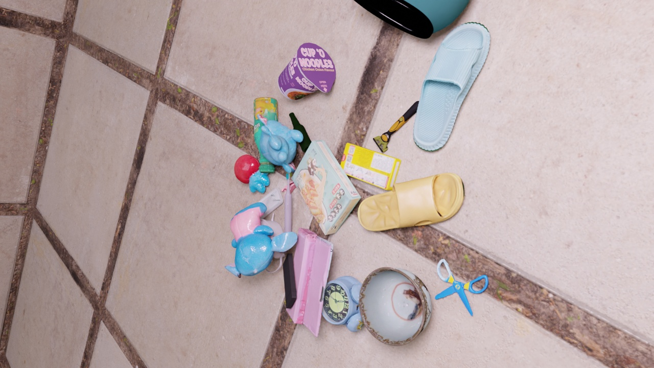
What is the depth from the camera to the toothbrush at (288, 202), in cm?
125.3
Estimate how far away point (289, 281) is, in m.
1.207
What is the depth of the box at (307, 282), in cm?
116.6
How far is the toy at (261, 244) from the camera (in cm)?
123.6
